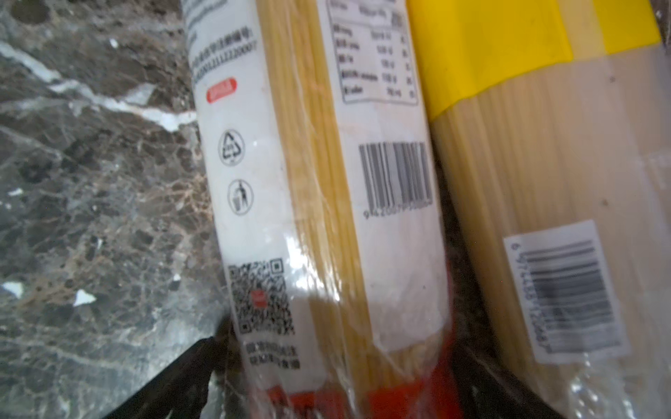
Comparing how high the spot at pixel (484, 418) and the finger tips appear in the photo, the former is lower.
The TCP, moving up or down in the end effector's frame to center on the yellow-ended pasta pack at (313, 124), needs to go 8 cm up.
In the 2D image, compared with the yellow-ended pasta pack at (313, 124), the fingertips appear lower.
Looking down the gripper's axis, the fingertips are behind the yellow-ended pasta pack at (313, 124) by 1 cm.
